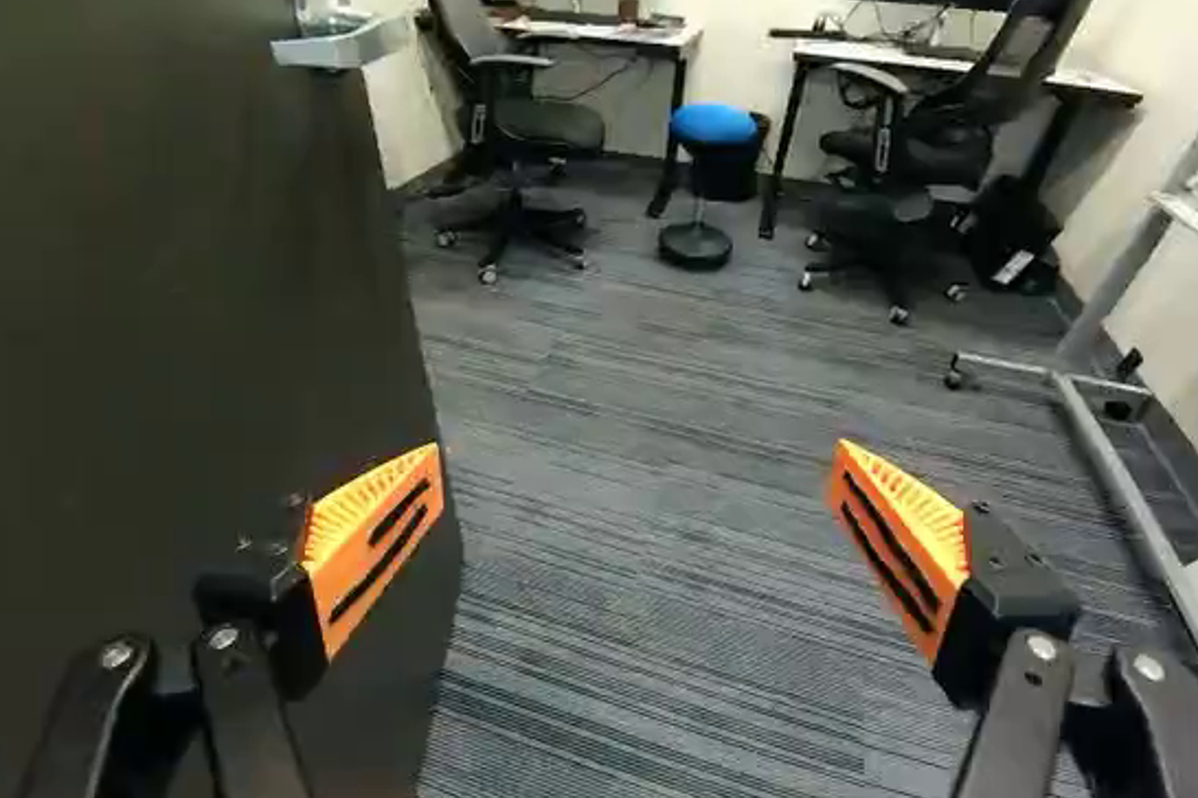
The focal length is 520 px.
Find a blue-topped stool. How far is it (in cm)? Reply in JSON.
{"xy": [722, 139], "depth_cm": 180.6}
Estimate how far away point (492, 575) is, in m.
1.087
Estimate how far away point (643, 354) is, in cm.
169.7
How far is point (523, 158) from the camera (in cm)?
180.8
